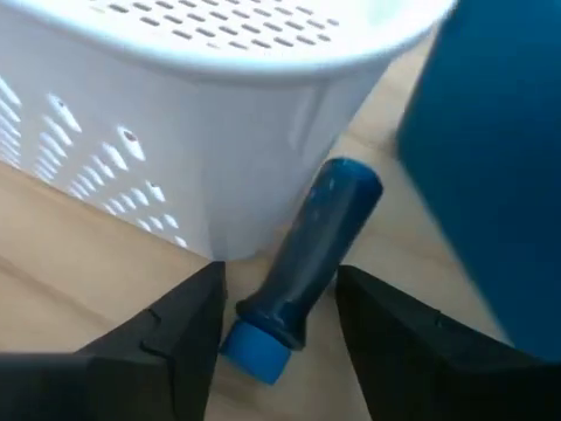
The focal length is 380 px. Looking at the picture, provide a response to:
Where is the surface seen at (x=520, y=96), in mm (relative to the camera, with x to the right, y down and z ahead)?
(50, -24, 84)

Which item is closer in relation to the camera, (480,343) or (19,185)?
(480,343)

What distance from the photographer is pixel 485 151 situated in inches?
3.84

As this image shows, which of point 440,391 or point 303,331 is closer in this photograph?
point 440,391

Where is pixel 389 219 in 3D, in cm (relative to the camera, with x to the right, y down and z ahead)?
(3.5, 0.3, 12.4)

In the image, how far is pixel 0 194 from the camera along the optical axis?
0.107m

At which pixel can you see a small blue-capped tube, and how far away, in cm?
[307, 269], 9.1 cm

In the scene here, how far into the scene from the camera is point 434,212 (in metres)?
0.125

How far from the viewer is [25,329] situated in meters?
0.094

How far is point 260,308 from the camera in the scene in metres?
0.090

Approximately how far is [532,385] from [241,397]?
2.79 inches

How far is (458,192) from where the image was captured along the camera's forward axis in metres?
0.111

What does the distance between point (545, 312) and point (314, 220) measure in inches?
2.50

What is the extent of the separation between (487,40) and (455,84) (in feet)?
0.045

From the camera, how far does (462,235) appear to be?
0.116 meters

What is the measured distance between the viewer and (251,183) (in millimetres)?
68

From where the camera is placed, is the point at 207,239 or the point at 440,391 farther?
the point at 207,239

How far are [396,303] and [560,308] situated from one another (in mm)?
46

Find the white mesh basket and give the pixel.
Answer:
(173,129)
